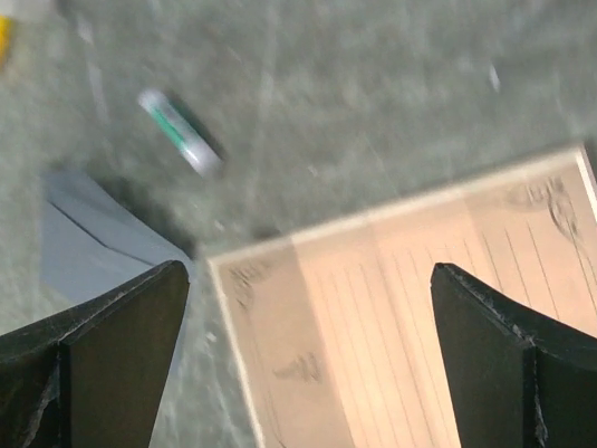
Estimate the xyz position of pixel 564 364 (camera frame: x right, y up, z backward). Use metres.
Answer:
(0.037, -0.020, -0.066)

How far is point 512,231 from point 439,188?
0.160ft

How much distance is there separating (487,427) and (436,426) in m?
0.235

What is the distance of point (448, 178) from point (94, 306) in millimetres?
222

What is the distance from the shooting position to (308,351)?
353 millimetres

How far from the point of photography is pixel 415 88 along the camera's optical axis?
28.4 centimetres

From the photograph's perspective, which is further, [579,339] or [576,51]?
[576,51]

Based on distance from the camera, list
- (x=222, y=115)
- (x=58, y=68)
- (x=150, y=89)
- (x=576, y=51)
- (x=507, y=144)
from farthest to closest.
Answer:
(x=58, y=68) > (x=150, y=89) > (x=222, y=115) > (x=507, y=144) > (x=576, y=51)

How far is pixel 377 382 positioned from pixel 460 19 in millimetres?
234

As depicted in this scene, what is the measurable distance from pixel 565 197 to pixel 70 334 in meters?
0.243

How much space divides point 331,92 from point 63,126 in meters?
0.304

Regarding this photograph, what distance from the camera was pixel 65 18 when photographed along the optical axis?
45.9 cm

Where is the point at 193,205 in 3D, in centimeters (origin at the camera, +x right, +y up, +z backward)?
(-8.5, 1.6, -40.0)

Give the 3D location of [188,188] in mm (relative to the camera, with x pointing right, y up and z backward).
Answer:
(-89, 29, -401)

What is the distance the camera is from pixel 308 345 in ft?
1.160

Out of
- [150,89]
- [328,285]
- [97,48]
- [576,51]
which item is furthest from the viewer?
[97,48]

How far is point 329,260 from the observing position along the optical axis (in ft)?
1.097

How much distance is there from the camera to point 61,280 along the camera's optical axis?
524mm

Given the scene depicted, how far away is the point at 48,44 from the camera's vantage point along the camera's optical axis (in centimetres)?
47.9

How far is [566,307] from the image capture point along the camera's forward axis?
0.836ft

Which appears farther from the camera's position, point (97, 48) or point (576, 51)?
point (97, 48)

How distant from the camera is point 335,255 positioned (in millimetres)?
331

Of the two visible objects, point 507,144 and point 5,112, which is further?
point 5,112
